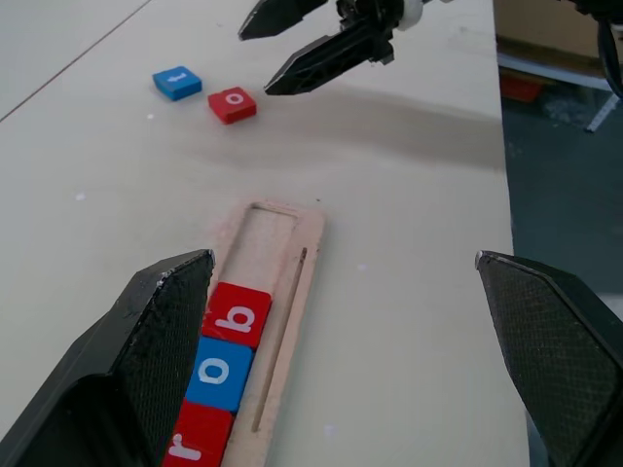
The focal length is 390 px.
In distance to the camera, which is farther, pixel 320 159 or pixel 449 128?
pixel 449 128

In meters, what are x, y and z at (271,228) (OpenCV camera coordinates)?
(-0.025, -0.004, 0.244)

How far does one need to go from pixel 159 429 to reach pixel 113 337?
2.1cm

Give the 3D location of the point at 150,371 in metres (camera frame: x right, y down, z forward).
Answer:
(-0.028, 0.024, 0.067)

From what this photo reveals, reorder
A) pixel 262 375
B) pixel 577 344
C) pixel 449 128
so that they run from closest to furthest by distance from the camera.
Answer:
1. pixel 577 344
2. pixel 262 375
3. pixel 449 128

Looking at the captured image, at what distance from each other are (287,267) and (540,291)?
0.163 m

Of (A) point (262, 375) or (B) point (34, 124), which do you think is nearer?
(A) point (262, 375)

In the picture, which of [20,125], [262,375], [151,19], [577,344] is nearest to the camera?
[577,344]

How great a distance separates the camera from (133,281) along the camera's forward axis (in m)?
0.075

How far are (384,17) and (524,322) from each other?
0.742 ft

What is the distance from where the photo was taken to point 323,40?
0.241 meters

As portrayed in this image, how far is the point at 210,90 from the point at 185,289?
0.911ft

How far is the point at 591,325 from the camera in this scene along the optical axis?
0.208 feet

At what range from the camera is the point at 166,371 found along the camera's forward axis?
0.240 ft

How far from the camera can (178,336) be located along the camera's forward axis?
0.259ft

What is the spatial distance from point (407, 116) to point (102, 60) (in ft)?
0.879

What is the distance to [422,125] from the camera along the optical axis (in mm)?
325

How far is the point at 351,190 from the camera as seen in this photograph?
272 millimetres

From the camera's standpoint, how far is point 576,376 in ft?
0.215

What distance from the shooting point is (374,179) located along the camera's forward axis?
28.1cm

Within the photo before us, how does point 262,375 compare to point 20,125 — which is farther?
point 20,125

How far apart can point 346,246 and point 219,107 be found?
153 mm

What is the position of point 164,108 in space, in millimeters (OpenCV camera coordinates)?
(-116, -100, 301)
